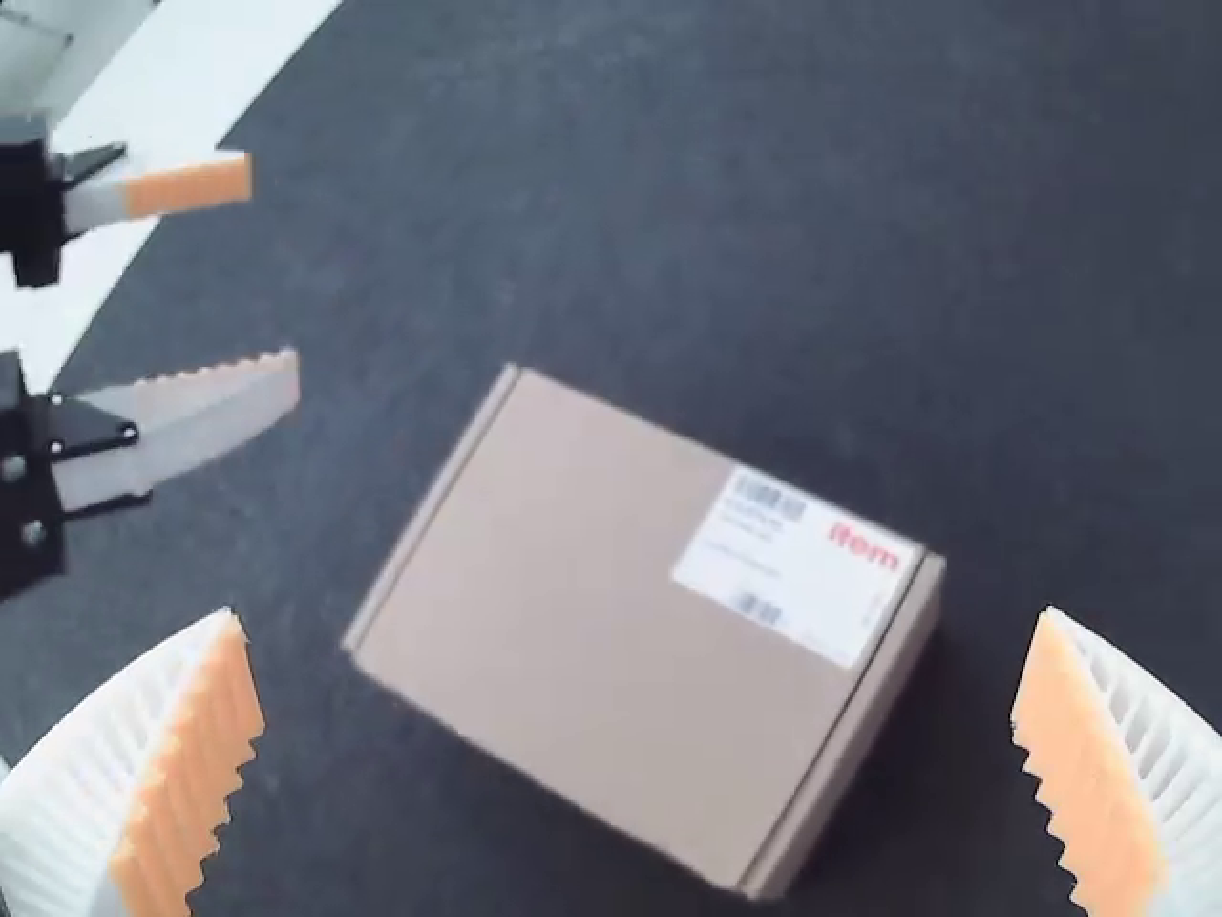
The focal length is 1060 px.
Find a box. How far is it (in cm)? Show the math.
Location: (640, 631)
Endpoints: (552, 790), (735, 463)
Size in the image = √((735 − 552)² + (790 − 463)²) = 375 px
Physical size ≈ 12.3 cm
Depth = focal length × physical size ÷ size in the image = 1060 × 12.3 ÷ 375 = 34.8 cm
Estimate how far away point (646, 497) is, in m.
0.353
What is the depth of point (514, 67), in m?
0.583
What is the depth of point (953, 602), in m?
0.402
